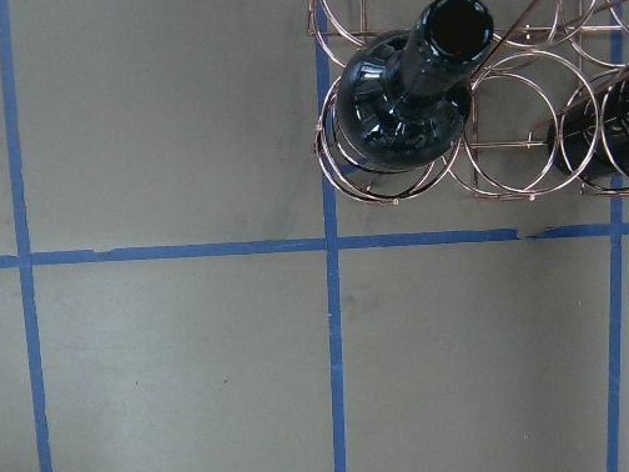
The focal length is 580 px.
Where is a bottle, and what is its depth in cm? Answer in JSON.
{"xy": [402, 108], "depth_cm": 27.8}
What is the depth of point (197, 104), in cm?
45.1
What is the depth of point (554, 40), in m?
0.456
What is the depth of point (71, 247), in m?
0.459
